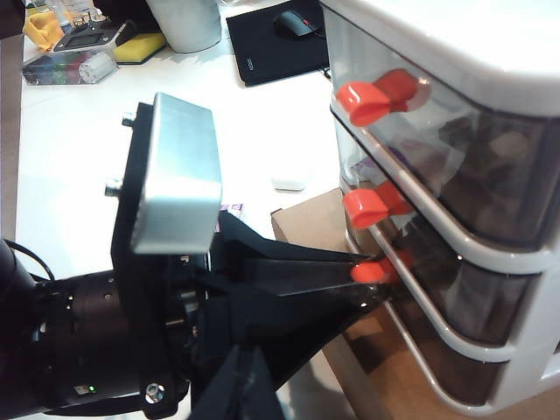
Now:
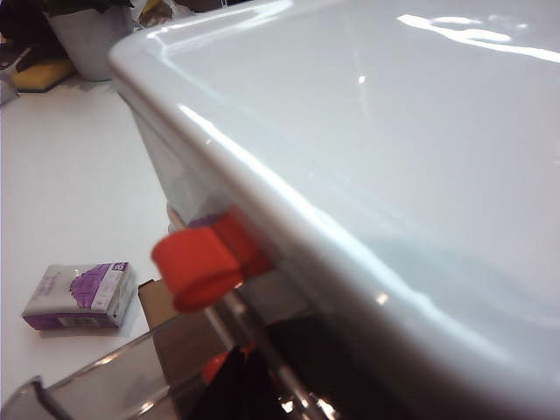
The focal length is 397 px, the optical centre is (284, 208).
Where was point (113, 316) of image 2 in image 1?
hidden
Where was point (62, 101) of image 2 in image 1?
[158, 72]
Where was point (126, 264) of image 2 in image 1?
[241, 205]
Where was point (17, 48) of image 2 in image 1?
[114, 25]
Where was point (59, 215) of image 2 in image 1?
hidden
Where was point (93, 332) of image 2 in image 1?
hidden
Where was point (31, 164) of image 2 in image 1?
hidden
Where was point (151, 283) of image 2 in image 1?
[280, 210]
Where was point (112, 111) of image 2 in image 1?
[204, 79]
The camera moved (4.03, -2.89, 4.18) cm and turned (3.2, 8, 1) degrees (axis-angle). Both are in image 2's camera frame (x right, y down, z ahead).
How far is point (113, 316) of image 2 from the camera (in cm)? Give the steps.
In image 1: hidden, so can't triangulate
Depth ~ 32.5 cm
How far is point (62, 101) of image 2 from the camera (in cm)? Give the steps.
In image 1: (158, 72)
Lens distortion: small
With the camera's turn undone = (158, 72) rotated by (-3.2, -8, -1) degrees = (94, 92)
Disparity in x = 94 - 62 = 32 px
Pixels from centre = 94 - 284 = -190 px
Depth = (focal length * move right - pixels from centre * move ahead) / disparity = (397 * 4.03 - (-190) * 4.18) / 32 = (1599.91 - (-794.2)) / 32 = 2394.11 / 32 = 74.8 cm
